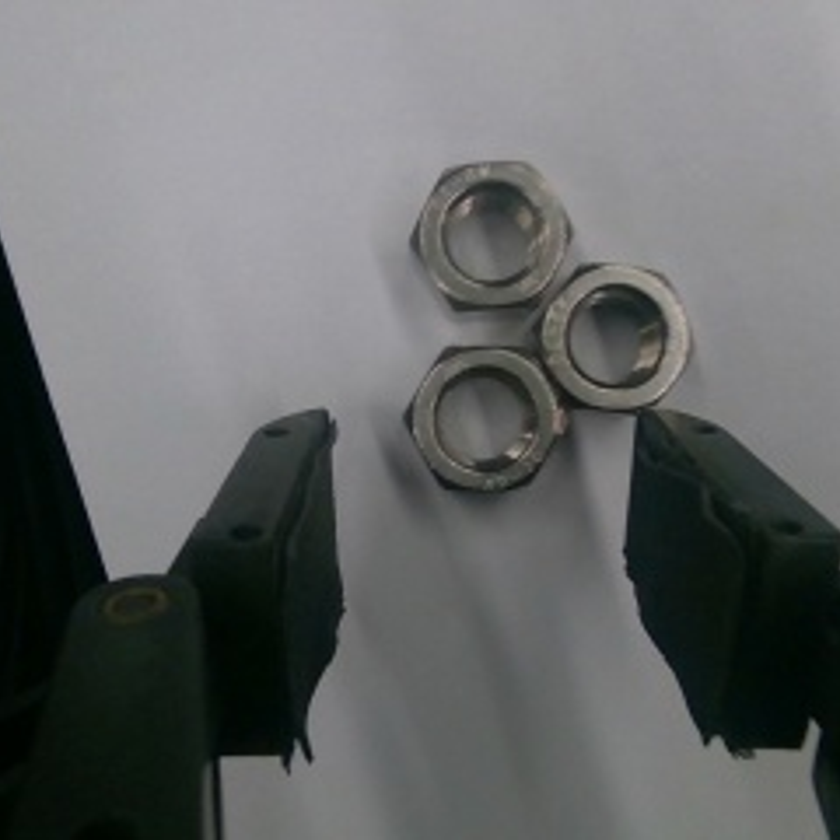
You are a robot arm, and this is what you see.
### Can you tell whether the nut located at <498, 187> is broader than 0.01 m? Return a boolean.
True

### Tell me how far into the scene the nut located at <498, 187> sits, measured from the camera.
About 4.3 in

